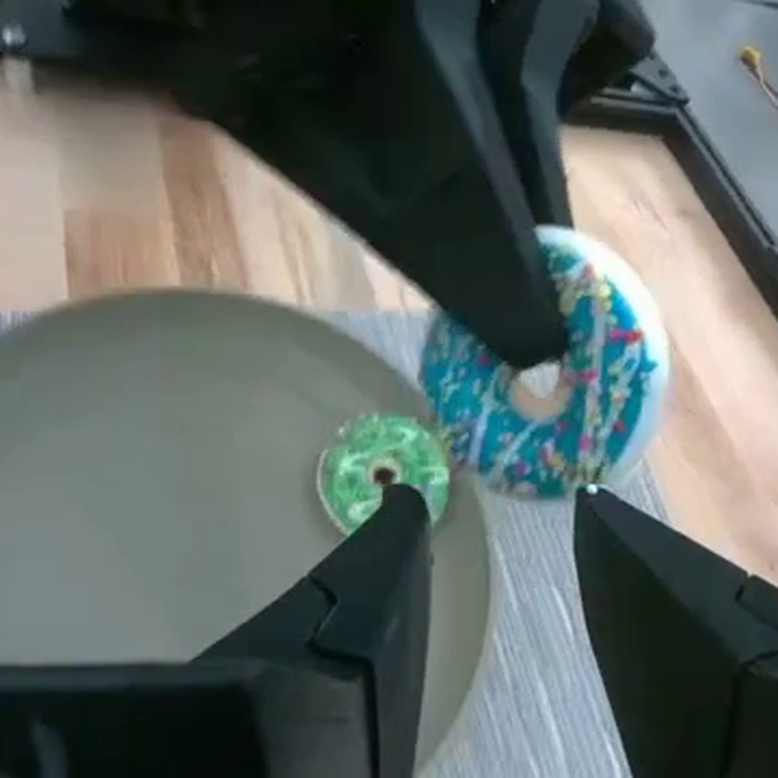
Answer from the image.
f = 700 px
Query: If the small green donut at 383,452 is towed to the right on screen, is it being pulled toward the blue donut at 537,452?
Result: yes
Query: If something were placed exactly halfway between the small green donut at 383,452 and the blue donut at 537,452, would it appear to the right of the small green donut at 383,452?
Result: yes
